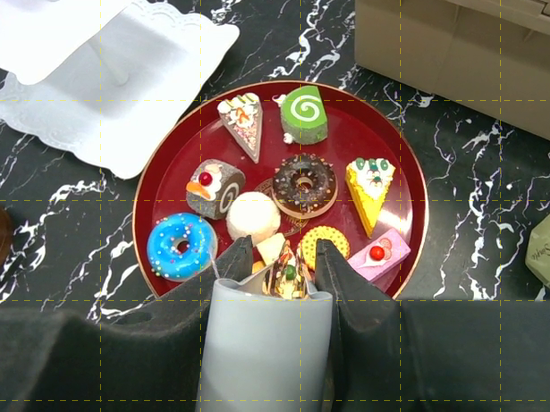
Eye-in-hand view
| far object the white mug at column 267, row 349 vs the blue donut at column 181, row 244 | blue donut |
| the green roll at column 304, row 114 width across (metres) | 0.049 |
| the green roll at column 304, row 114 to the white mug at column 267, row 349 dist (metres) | 0.370 |
